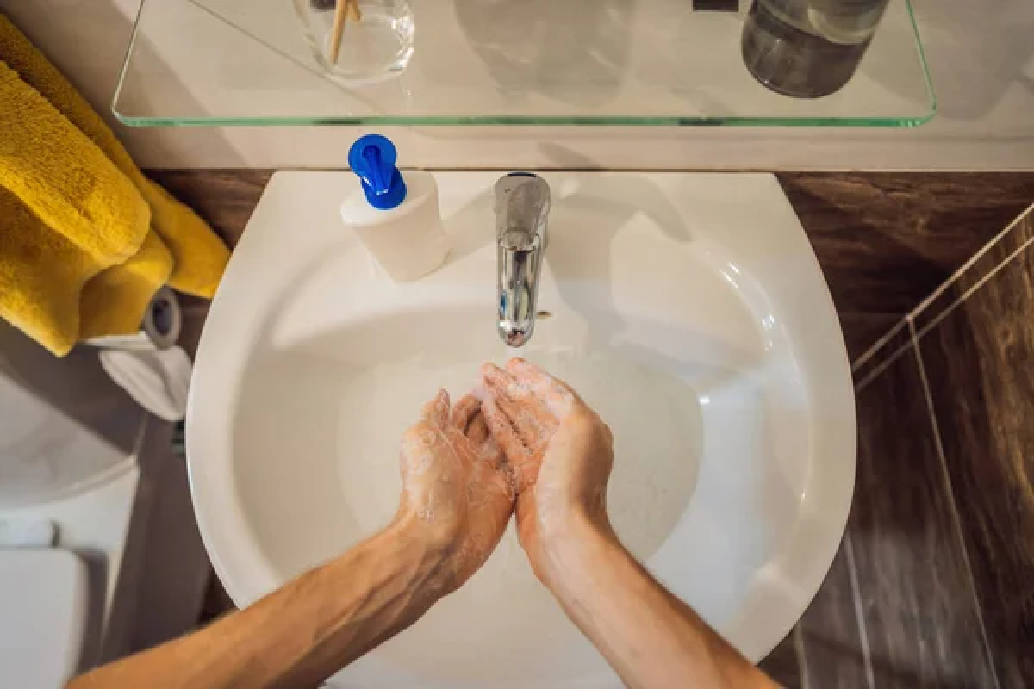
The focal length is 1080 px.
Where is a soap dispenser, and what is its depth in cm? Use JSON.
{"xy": [395, 212], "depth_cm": 81.5}
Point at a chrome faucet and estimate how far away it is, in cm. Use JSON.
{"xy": [519, 250], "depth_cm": 77.6}
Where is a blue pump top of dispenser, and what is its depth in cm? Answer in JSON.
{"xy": [378, 171], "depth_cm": 77.8}
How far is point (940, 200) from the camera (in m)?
0.956
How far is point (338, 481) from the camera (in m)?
0.919
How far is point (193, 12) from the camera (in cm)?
79.1
